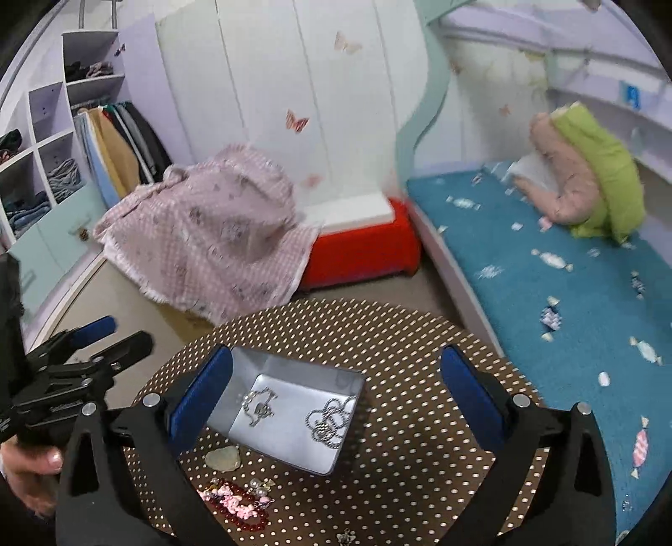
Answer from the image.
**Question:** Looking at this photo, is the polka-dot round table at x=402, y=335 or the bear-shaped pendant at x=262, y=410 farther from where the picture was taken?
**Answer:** polka-dot round table

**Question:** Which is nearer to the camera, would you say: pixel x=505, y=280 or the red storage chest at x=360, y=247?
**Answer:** pixel x=505, y=280

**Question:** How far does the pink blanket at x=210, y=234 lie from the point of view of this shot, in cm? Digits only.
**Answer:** 78.2

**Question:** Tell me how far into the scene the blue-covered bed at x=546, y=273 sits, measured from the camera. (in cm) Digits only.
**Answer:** 64.5

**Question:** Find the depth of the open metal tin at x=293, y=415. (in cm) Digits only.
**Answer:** 24.6

